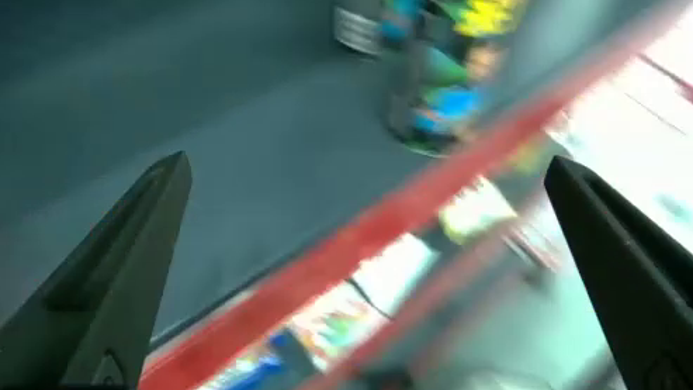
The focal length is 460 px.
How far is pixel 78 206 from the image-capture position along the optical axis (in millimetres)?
318

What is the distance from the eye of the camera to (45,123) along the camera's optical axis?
14.05 inches

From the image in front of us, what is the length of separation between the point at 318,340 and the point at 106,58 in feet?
1.485

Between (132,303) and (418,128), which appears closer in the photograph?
(132,303)

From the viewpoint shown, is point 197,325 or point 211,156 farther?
point 211,156

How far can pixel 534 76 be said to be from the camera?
40.1cm

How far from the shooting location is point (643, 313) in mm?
90

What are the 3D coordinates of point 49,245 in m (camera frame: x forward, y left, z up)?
(0.300, 0.198, -0.034)

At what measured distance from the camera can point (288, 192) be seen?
33.2 centimetres

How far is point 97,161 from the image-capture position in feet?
1.115

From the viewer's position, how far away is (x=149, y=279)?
0.100 meters

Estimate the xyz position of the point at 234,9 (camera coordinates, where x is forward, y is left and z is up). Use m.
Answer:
(0.443, 0.110, 0.182)

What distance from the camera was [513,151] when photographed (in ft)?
1.319

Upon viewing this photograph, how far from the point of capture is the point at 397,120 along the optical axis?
35.5 centimetres

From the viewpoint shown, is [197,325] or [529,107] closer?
[197,325]

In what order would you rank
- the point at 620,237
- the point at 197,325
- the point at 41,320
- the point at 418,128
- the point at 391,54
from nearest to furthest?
the point at 41,320, the point at 620,237, the point at 197,325, the point at 418,128, the point at 391,54

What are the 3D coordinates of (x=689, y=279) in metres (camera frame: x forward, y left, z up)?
(0.088, -0.066, -0.016)

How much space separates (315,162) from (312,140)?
23mm

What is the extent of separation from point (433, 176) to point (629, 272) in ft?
0.837

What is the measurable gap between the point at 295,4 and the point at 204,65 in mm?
117

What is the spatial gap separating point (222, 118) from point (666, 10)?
1.592 ft

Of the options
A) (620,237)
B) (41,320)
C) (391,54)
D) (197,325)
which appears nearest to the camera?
(41,320)

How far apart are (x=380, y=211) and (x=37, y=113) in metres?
0.288
